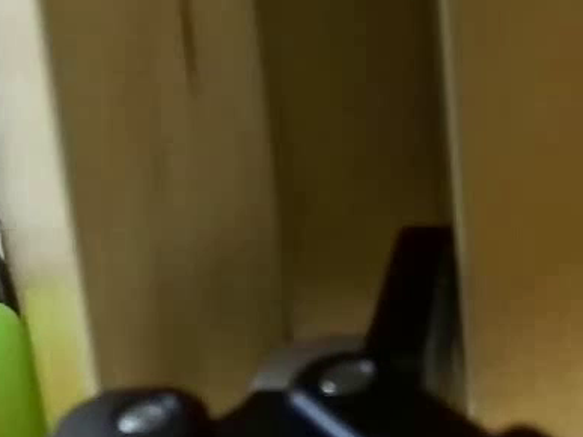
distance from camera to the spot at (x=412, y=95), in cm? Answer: ~14.7cm.
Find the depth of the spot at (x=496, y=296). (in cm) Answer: ~15.4cm.
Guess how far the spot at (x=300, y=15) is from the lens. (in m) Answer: ~0.139m.
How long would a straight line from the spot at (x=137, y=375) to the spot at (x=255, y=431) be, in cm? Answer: ~2.0cm.
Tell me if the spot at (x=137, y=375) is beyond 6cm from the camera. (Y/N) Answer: Y.
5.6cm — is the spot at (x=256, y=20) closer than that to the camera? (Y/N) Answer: N.
